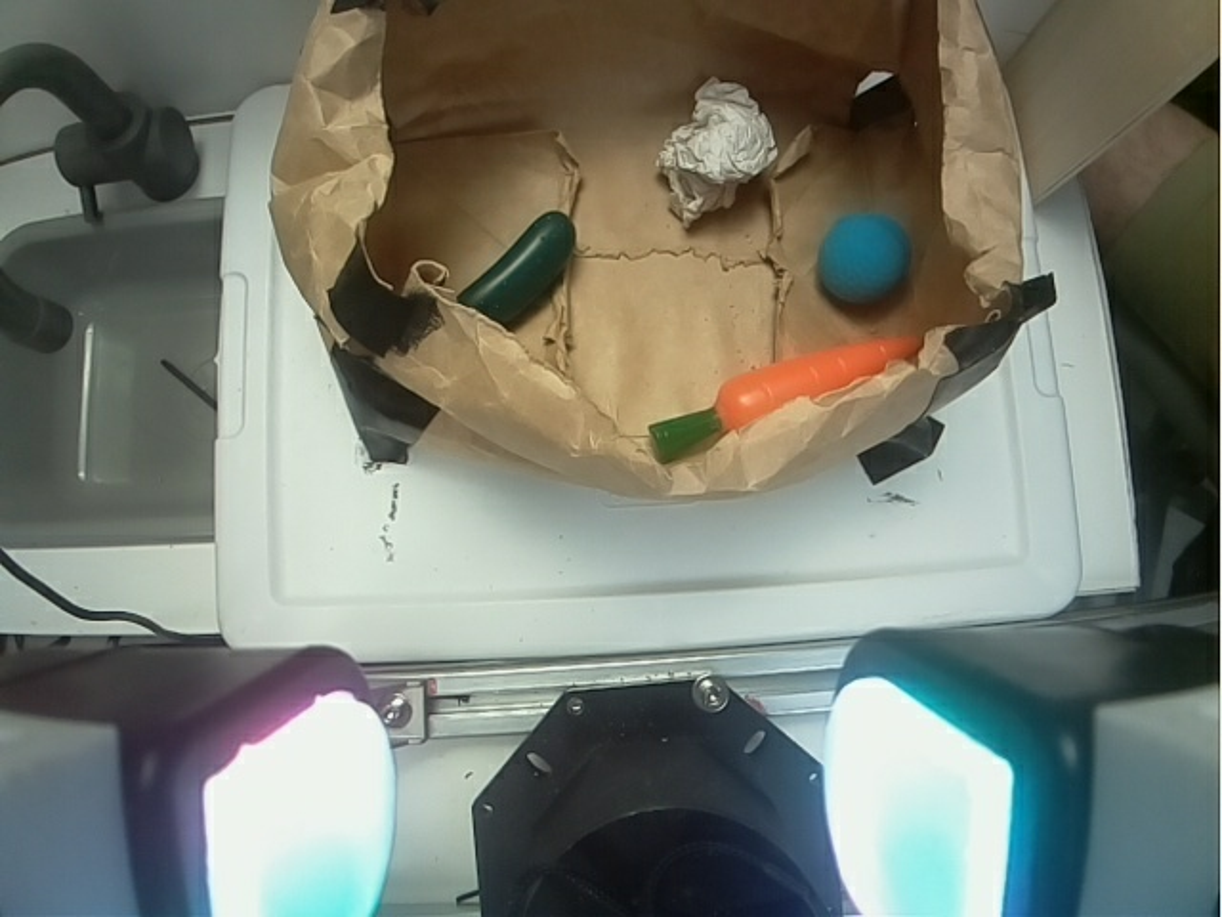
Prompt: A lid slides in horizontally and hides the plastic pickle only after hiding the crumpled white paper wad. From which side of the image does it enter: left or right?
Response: right

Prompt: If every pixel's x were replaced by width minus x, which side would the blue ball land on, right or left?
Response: left

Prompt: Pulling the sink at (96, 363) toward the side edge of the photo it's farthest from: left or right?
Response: right

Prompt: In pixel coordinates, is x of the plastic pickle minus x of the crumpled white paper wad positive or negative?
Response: negative

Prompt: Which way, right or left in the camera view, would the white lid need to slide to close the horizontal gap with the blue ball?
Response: right

